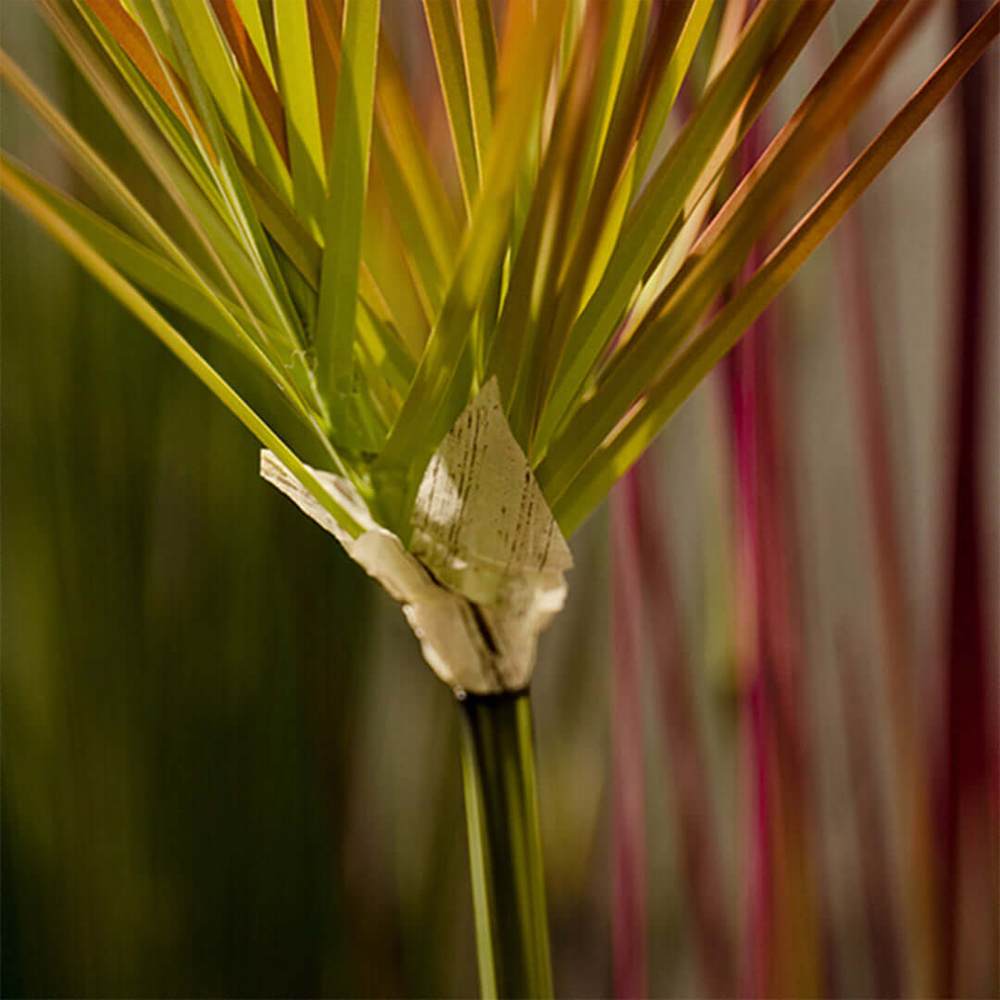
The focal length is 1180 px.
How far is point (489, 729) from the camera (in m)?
0.11
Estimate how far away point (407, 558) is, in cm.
10.7
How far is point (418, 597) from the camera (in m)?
0.11
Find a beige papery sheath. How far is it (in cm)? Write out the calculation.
Position in the image: (461, 550)
Edges: (425, 472), (530, 679)
Size in the image = √((530 − 425)² + (679 − 472)²) = 232 px
True size ≈ 2.1 cm
Distance = focal length × true size ÷ size in the image = 1180 × 2.1 ÷ 232 = 10.7 cm
